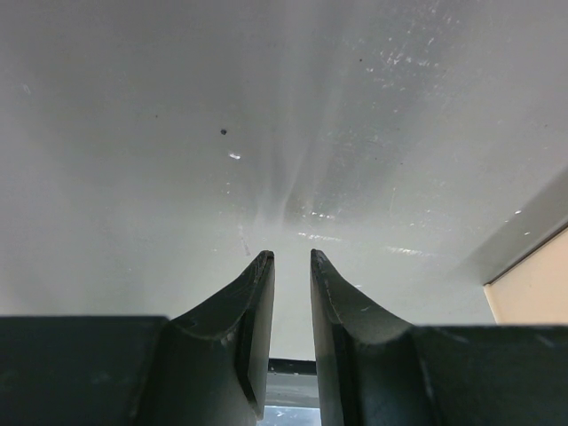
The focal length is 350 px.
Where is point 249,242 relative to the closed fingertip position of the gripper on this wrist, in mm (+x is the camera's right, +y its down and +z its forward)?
(-20, -5, 25)

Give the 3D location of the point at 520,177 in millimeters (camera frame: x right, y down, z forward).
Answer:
(95, -15, 141)

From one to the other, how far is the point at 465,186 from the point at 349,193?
1.92 inches

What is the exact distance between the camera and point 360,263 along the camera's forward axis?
191 mm

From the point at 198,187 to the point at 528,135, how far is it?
12.7 centimetres

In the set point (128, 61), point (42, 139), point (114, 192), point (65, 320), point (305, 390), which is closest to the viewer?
point (65, 320)

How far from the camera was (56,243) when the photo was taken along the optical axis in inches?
6.86

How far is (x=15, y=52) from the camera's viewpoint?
0.328 ft

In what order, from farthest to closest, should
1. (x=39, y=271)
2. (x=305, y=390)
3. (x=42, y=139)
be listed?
(x=305, y=390) → (x=39, y=271) → (x=42, y=139)

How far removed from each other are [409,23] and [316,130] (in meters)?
0.043

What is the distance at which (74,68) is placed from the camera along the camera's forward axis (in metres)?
0.104

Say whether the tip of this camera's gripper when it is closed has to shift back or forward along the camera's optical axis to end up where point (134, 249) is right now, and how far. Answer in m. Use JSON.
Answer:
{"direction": "forward", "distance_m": 0.029}

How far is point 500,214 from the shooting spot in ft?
0.522

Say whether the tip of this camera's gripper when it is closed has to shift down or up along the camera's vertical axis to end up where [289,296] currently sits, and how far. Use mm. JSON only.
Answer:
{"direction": "down", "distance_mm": 34}

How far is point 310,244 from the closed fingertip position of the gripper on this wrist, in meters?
0.029

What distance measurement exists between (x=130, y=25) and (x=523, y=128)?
132 millimetres

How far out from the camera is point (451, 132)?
123mm

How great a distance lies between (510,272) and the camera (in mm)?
196

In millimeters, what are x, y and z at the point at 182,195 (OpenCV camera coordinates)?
(-45, -8, 147)

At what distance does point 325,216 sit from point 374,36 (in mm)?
81

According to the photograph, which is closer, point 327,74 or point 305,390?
point 327,74

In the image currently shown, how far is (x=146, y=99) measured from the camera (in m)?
0.112

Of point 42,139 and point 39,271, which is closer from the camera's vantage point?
point 42,139

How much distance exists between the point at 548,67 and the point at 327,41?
6.9 centimetres

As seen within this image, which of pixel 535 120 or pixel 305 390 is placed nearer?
pixel 535 120

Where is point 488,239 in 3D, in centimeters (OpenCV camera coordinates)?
(10.1, 1.3, 17.4)

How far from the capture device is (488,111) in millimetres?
116
